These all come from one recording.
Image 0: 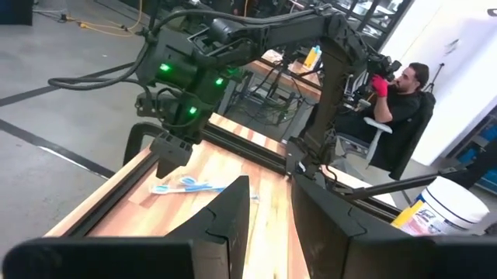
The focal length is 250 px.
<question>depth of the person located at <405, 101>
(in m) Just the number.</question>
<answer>1.92</answer>
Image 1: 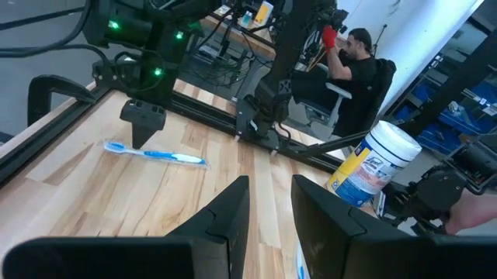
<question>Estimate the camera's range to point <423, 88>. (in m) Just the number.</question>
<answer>4.50</answer>
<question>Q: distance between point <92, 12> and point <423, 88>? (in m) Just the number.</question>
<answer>5.41</answer>
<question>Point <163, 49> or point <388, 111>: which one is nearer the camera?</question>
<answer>point <163, 49></answer>
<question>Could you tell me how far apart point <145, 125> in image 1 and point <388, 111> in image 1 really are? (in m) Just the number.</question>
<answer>5.53</answer>
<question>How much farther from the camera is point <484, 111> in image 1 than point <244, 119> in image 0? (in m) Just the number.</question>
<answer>1.89</answer>
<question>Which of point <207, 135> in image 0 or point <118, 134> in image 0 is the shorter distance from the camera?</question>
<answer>point <207, 135> in image 0</answer>
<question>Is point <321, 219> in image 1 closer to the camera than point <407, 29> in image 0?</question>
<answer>Yes</answer>
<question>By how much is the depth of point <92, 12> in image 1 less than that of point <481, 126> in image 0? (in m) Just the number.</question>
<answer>3.84</answer>
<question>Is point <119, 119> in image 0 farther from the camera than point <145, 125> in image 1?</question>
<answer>Yes</answer>
